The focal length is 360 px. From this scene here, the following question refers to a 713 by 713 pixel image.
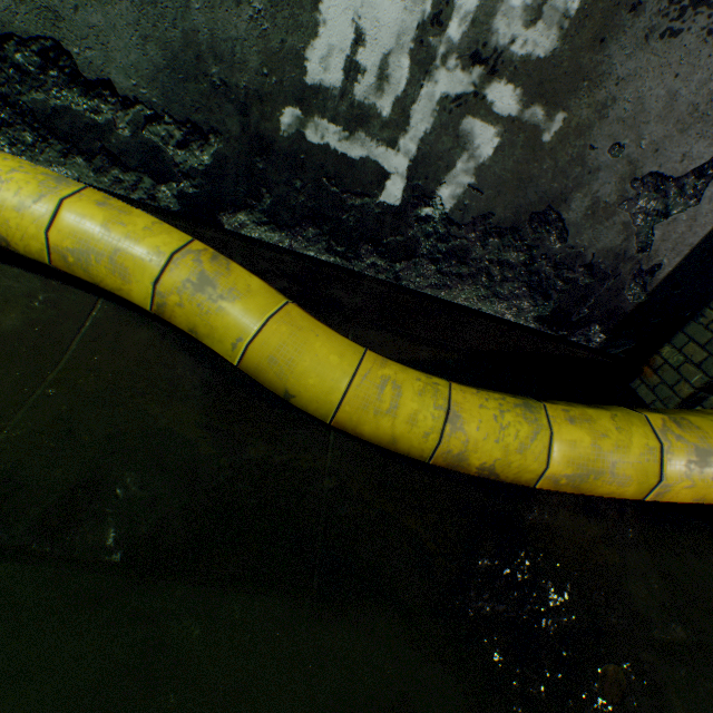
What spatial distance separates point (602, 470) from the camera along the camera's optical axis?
1504mm

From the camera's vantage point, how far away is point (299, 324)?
159 cm

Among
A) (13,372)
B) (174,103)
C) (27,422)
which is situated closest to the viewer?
(27,422)

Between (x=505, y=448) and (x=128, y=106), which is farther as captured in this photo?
(x=128, y=106)

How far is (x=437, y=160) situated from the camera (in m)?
1.74

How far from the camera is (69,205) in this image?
1.46 meters

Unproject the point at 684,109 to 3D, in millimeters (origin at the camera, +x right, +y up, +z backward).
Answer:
(1469, 1105, -1597)

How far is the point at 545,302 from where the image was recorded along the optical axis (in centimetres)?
222

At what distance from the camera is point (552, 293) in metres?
2.18

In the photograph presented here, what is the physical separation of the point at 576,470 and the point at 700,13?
1.88 m

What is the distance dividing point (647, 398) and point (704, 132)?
1518 mm

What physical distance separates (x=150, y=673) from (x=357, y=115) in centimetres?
224

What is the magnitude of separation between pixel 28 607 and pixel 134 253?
128 centimetres

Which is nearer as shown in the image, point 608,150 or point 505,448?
point 505,448

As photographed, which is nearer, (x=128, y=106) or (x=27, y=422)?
(x=27, y=422)

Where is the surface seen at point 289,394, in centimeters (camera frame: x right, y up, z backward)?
(-30, -17, -160)

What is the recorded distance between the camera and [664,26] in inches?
56.1

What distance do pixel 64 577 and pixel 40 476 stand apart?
358mm

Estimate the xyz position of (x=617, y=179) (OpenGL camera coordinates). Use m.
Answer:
(1.31, 0.88, -1.78)

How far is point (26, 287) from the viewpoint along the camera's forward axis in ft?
5.51

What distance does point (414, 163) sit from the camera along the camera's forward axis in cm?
175

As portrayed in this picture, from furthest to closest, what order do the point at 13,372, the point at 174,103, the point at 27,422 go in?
the point at 174,103
the point at 13,372
the point at 27,422

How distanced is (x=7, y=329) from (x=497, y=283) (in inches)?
97.7
